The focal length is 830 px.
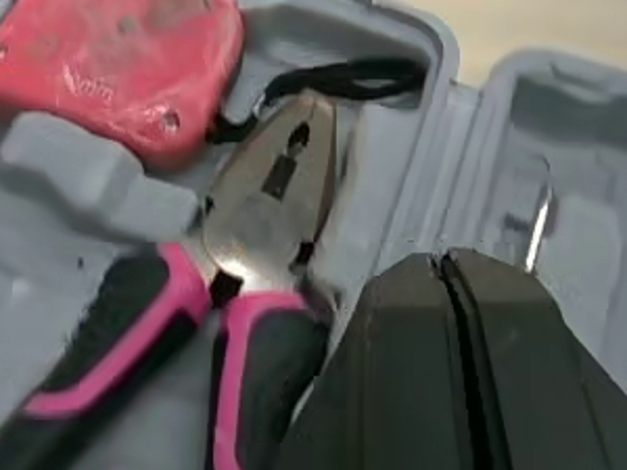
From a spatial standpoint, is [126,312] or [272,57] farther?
[272,57]

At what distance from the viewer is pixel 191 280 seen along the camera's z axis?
173mm

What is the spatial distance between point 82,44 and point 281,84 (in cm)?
4.9

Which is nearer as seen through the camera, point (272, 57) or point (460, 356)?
point (460, 356)

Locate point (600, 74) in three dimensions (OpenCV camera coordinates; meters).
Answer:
(0.074, -0.042, 0.207)

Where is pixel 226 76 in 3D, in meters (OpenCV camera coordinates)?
(-0.021, -0.039, 0.204)

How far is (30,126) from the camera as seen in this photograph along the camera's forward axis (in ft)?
0.639

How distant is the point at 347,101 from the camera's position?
212 millimetres

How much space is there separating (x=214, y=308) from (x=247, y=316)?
1.1cm

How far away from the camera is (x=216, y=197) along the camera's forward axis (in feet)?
0.618

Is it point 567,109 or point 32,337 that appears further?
point 567,109

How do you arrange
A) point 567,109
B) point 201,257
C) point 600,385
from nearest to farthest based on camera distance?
point 600,385 → point 201,257 → point 567,109

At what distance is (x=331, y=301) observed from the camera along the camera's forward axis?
0.585ft

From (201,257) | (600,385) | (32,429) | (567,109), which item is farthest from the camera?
(567,109)

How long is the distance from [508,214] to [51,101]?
4.34 inches

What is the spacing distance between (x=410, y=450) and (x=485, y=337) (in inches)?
0.56

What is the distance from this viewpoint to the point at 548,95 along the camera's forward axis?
0.681 ft

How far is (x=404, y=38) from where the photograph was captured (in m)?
0.215

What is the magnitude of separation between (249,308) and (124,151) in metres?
0.051

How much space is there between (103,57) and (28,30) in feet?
0.065

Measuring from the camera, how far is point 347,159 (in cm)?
19.7

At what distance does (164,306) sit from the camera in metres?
0.170

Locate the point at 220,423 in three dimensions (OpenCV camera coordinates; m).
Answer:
(-0.018, 0.036, 0.161)
